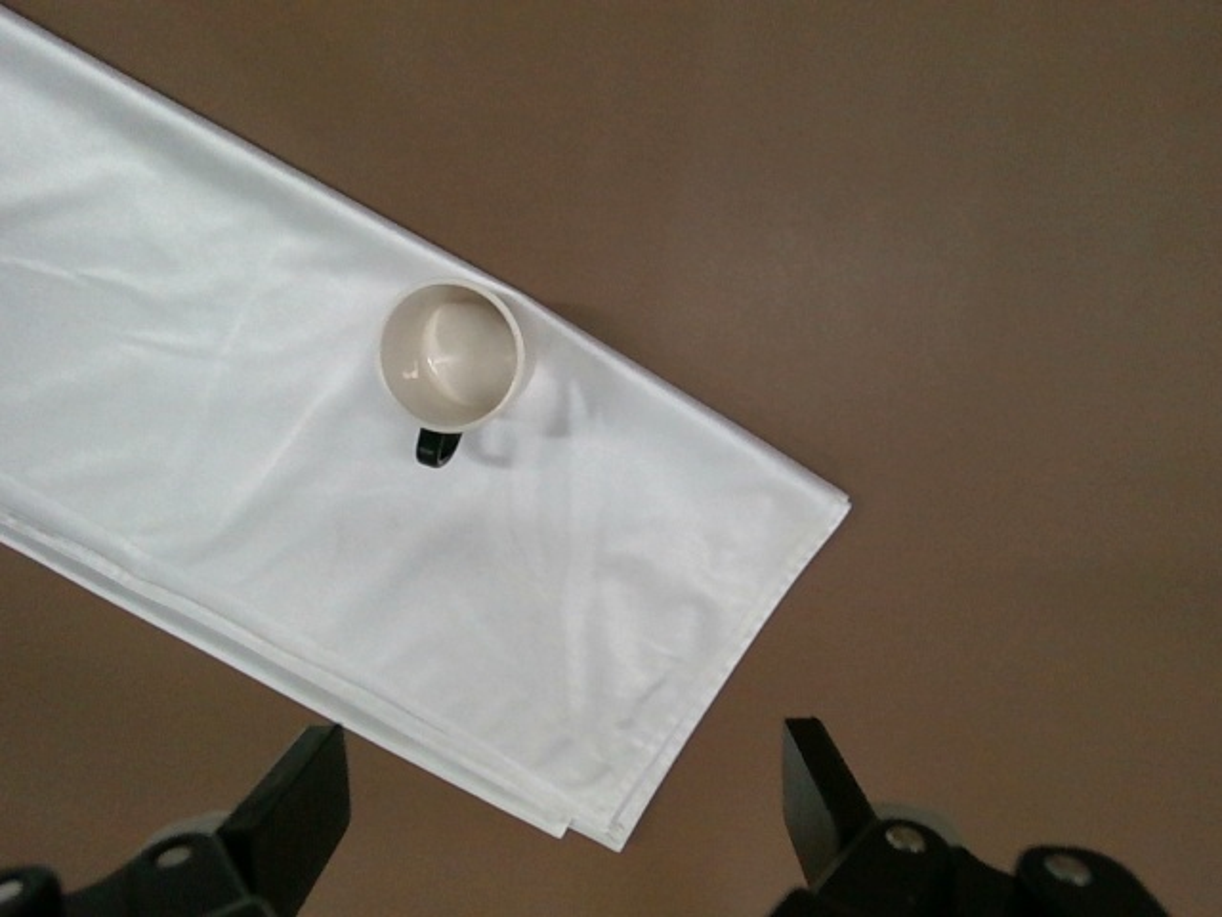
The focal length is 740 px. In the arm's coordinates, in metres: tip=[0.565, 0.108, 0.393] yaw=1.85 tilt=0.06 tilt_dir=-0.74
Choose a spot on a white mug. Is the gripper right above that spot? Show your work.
White mug: at (451, 352)
Spot straight below the gripper: (622, 466)
Error right in the picture: about -0.122 m
Error up in the picture: about 0.085 m
Picture right, in the arm's axes = (cos(yaw), sin(yaw)) = (cos(1.85), sin(1.85)) = (-0.276, 0.961)
Picture up, in the arm's axes = (-sin(yaw), cos(yaw)) = (-0.961, -0.276)
Move = error right * picture right + error up * picture up = -0.122 * (-0.276, 0.961) + 0.085 * (-0.961, -0.276) = (-0.048, -0.141) m
Target = tip + move = (0.565, 0.108) + (-0.048, -0.141) = (0.517, -0.033) m
Distance to move = sqrt((-0.048)^2 + (-0.141)^2) = 0.149 m
Lined up (within 0.02 m)? 0.149 >= 0.02, so no
